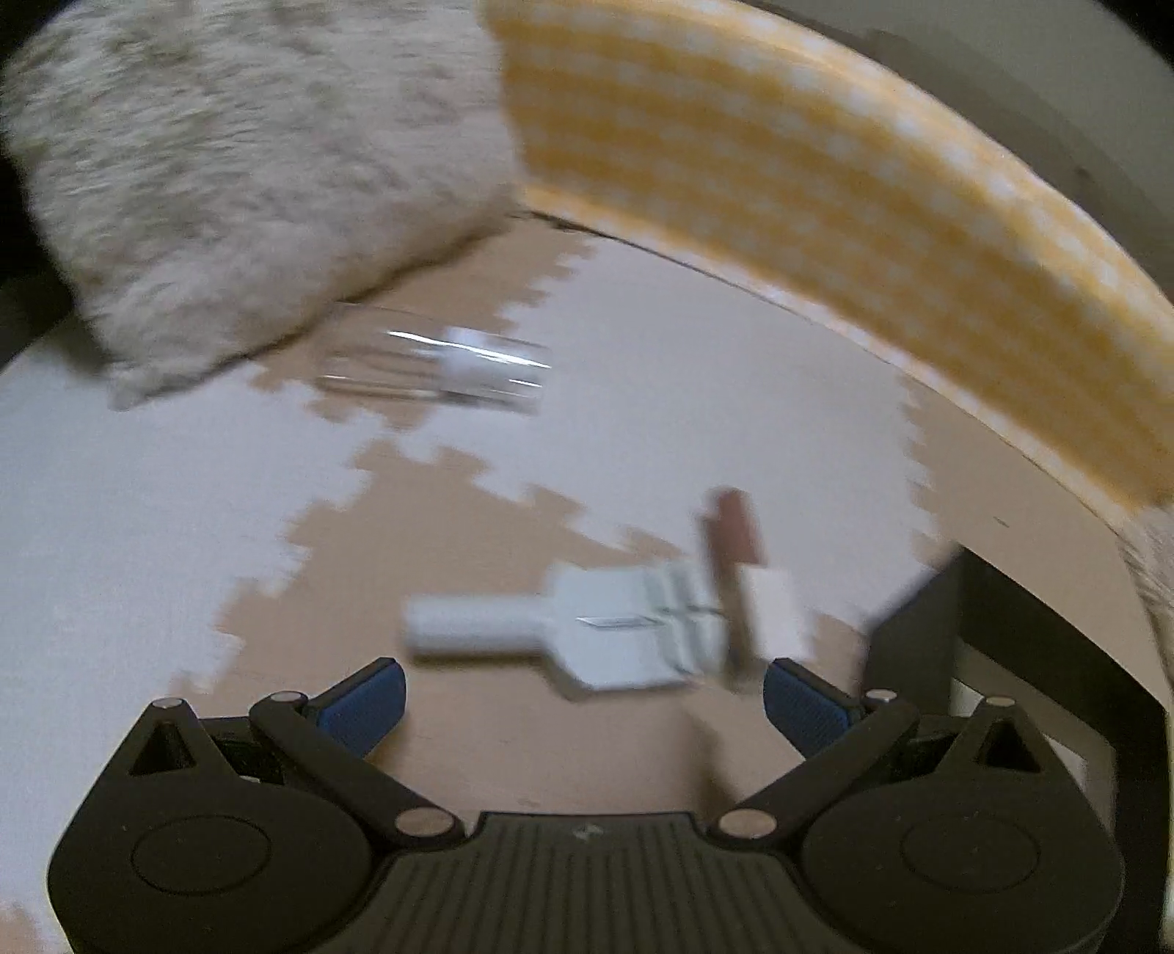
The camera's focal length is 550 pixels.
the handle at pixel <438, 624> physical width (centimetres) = 1.9
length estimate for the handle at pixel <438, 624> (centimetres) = 4.8
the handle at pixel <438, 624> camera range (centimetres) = 16.9
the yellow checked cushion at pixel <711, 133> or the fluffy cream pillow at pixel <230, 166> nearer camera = fluffy cream pillow
